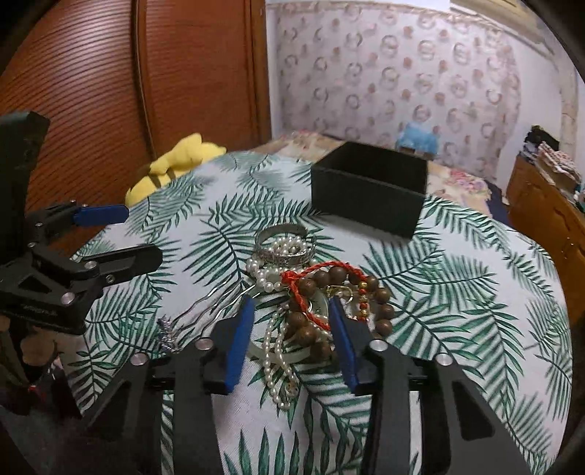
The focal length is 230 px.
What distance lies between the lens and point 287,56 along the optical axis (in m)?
1.645

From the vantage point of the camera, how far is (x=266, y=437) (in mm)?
102

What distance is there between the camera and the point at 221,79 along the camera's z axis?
0.905 metres

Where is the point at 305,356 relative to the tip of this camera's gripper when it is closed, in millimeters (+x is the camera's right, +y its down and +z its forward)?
(8, 39, 12)

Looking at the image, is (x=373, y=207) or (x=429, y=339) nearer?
(x=429, y=339)

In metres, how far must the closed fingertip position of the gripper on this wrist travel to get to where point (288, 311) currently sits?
0.046

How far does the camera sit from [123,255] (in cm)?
10.3

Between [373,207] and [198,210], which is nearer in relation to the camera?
[373,207]

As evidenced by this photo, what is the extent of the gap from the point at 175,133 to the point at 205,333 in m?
0.995

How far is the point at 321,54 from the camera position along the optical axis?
1.500m

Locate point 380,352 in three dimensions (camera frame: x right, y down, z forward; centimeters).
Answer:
(3.2, 3.8, 7.0)

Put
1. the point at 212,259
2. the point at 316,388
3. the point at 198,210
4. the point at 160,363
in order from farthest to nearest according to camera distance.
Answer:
the point at 198,210 → the point at 212,259 → the point at 316,388 → the point at 160,363

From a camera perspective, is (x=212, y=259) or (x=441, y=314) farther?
(x=212, y=259)

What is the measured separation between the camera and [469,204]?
2.693 ft

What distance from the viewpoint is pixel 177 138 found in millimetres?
853

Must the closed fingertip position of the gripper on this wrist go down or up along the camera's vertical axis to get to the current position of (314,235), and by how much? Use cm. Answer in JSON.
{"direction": "up", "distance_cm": 4.8}

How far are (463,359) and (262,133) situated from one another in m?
1.562

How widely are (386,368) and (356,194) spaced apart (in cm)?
19.5

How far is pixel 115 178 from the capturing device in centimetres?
68.1

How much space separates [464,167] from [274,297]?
2.143m

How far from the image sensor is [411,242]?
0.728 feet

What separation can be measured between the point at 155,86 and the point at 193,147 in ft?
1.363

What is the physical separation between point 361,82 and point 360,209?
1994mm

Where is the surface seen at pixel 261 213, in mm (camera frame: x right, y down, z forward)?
(-36, -41, 274)

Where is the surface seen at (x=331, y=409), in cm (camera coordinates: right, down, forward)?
(2.6, 10.4, 11.5)

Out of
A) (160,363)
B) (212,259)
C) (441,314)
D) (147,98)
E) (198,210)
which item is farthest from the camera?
(147,98)

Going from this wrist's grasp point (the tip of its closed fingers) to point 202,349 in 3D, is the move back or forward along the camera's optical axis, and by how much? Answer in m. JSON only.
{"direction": "back", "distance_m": 0.057}
